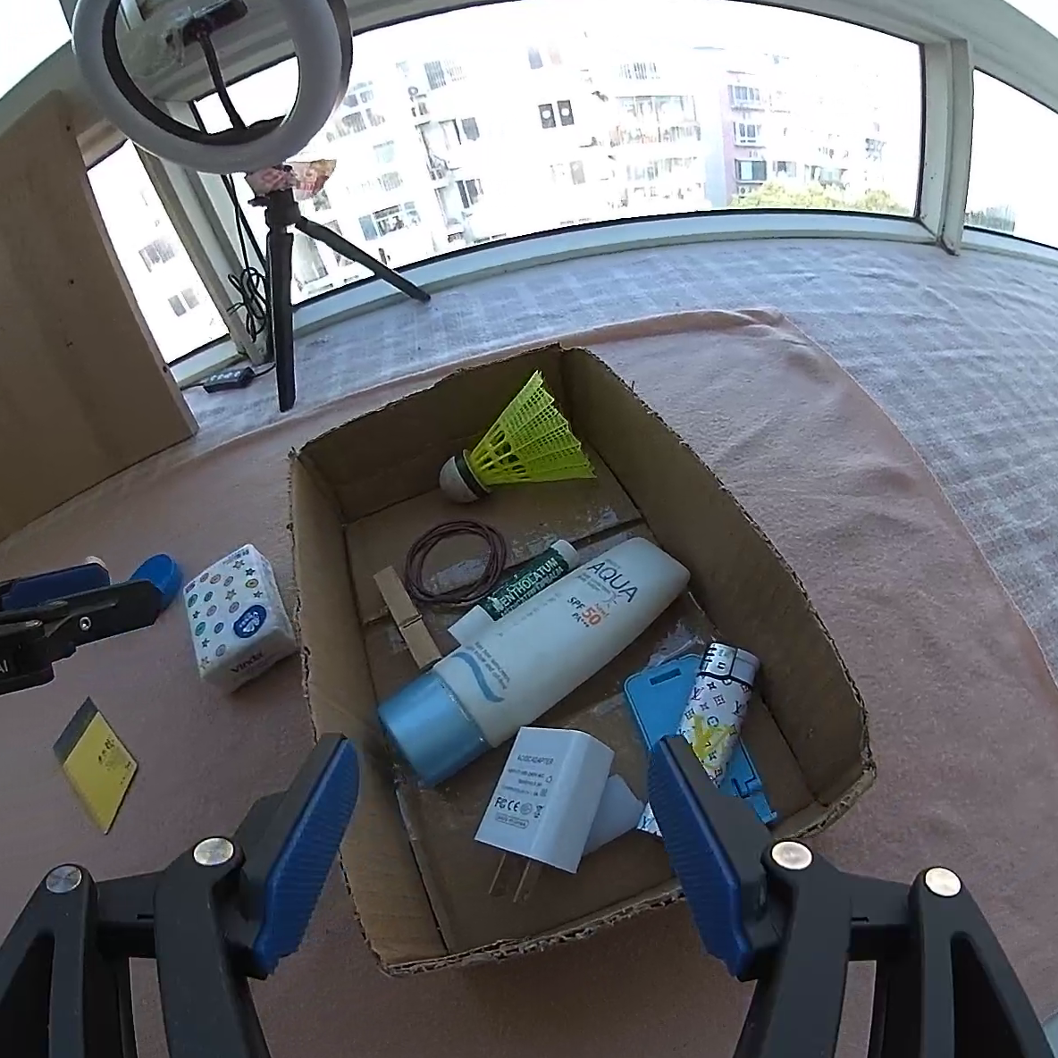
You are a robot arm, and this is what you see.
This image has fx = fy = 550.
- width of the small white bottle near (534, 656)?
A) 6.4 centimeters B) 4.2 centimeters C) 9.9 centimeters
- B
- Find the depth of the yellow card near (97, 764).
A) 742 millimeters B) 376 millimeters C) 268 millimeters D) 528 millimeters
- C
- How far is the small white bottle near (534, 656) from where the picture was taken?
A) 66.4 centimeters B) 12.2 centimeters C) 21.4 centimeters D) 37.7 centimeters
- C
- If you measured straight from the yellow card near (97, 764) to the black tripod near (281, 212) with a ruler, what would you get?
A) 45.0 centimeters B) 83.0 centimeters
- A
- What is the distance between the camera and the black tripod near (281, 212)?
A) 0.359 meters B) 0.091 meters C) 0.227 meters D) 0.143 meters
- A
